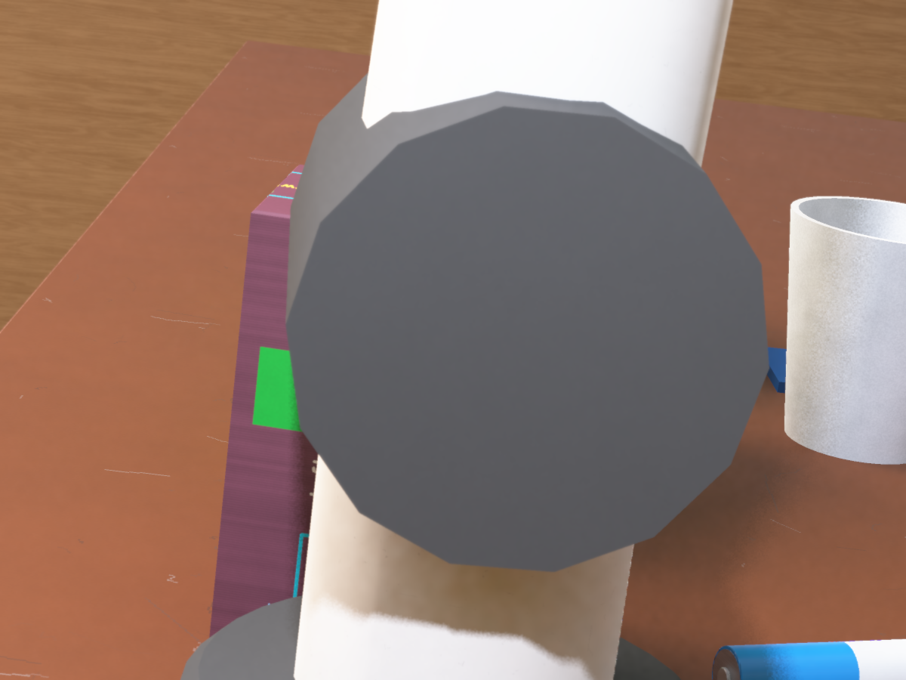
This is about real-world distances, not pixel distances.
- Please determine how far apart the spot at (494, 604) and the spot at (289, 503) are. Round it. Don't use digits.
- five inches
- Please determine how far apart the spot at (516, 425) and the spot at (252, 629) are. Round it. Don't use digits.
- five inches
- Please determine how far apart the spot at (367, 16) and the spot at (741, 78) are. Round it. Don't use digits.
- twenty-four inches
